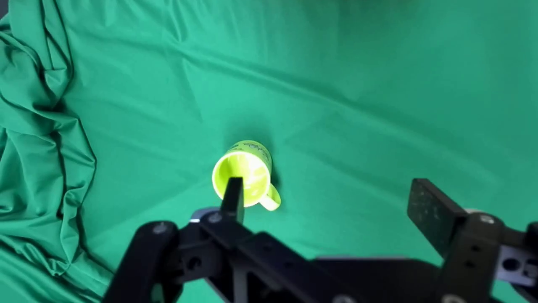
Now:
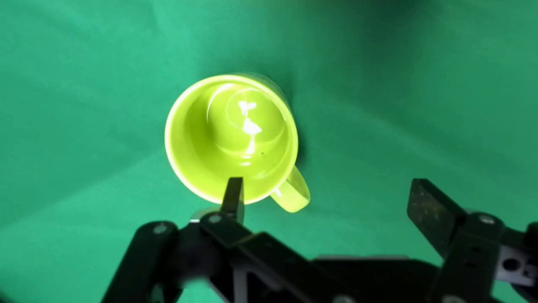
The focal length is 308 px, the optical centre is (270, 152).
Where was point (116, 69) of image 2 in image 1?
[181, 140]
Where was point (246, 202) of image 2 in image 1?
[245, 205]
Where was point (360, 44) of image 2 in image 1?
[304, 124]
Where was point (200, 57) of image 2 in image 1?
[224, 133]
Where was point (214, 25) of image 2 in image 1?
[231, 118]
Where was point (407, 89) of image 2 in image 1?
[330, 146]
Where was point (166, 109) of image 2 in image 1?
[206, 159]
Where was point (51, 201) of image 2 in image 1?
[142, 210]
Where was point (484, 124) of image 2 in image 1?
[373, 162]
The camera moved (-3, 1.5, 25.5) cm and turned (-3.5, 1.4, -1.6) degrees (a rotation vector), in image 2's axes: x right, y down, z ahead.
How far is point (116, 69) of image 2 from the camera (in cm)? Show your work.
In image 1: (181, 140)
Lens distortion: small
With the camera's turn undone = (181, 140) rotated by (3.5, -1.4, 1.6) degrees = (173, 118)
Disparity in x = 173 - 116 = 57 px
Pixels from centre = 173 - 270 = -97 px
Depth = (focal length * move right - pixels from centre * move ahead) / disparity = (308 * (-3) - (-97) * 25.5) / 57 = (-924 - (-2473.5)) / 57 = 1549.5 / 57 = 27.2 cm
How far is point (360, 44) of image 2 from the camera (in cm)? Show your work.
In image 1: (304, 124)
Lens distortion: small
With the camera's turn undone = (304, 124) rotated by (3.5, -1.4, 1.6) degrees = (298, 106)
Disparity in x = 298 - 360 = -62 px
Pixels from centre = 298 - 270 = 28 px
Depth = (focal length * move right - pixels from centre * move ahead) / disparity = (308 * (-3) - 28 * 25.5) / (-62) = (-924 - 714) / (-62) = -1638 / (-62) = 26.4 cm
